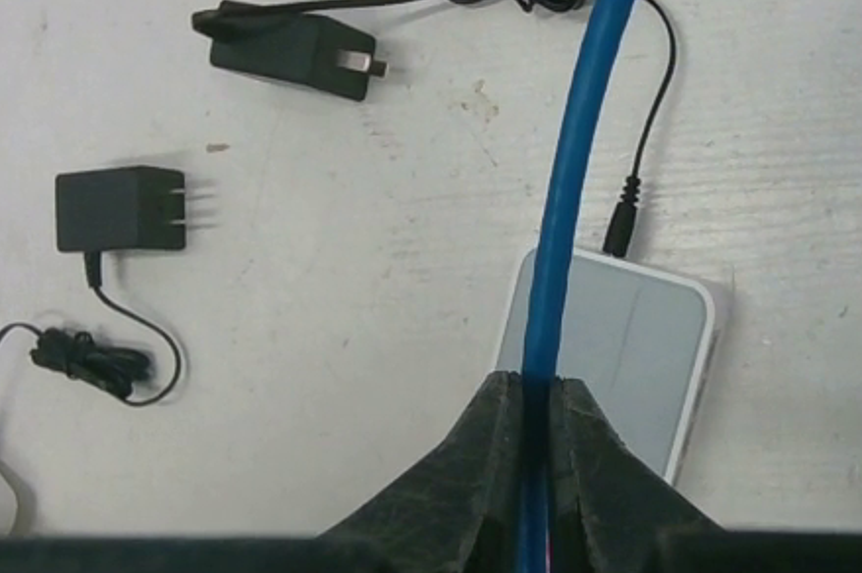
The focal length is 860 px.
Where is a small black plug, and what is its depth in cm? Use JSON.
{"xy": [311, 52], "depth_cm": 30.1}
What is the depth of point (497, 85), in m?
0.31
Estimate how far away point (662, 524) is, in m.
0.08
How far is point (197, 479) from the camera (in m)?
0.37
